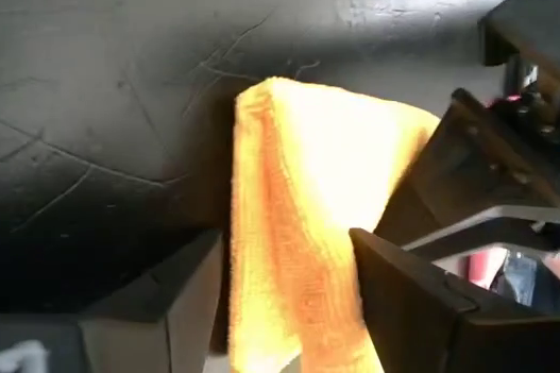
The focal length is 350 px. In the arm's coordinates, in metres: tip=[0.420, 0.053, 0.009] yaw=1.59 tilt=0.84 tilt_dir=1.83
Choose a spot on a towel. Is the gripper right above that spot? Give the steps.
Towel: at (301, 182)
Going straight down, the gripper lands at: (283, 241)
Error right in the image ≈ -0.003 m
Error up in the image ≈ 0.021 m
Image right, in the arm's axes = (cos(yaw), sin(yaw)) = (cos(1.59), sin(1.59)) = (-0.019, 1.000)
Image up, in the arm's axes = (-sin(yaw), cos(yaw)) = (-1.000, -0.019)
Move = error right · image right + error up · image up = -0.003 · (-0.019, 1.000) + 0.021 · (-1.000, -0.019) = (-0.021, -0.003) m
Target = tip + move = (0.420, 0.053) + (-0.021, -0.003) = (0.399, 0.050) m
Distance to move = √((-0.021)² + (-0.003)²) = 0.021 m
Lined up (within 0.02 m)? 0.021 ≥ 0.02, so no
